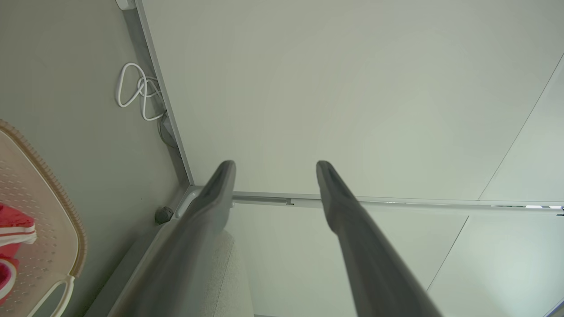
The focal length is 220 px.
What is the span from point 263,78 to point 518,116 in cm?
81.9

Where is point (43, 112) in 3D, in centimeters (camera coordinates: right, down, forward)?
(-48.7, -9.4, 42.2)

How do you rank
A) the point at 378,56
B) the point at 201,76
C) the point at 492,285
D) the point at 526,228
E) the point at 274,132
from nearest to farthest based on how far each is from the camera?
the point at 378,56, the point at 201,76, the point at 274,132, the point at 526,228, the point at 492,285

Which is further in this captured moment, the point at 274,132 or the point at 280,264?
the point at 280,264

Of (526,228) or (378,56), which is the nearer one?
(378,56)

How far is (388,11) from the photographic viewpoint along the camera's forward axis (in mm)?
544

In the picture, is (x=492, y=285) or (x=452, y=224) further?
(x=492, y=285)

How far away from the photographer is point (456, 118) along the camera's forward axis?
0.683m

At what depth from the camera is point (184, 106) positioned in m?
0.741

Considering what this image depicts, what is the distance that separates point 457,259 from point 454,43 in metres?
0.978

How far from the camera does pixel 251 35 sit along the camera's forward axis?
0.605 m

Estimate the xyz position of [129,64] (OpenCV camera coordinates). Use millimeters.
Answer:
(-460, -285, 641)

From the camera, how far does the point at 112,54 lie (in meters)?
0.584

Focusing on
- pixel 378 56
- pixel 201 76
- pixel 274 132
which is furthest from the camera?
pixel 274 132

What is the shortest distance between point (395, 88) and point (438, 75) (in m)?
0.120

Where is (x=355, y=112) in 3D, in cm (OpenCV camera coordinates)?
(23.9, -15.1, 70.5)

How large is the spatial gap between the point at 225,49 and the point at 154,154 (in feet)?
1.490

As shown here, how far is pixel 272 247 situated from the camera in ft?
3.700

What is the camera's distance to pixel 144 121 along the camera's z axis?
731mm

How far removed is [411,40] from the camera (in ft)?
1.892

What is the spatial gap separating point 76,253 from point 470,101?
102.4 centimetres

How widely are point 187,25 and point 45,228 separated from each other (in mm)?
570

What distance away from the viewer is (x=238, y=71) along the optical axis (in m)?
0.662
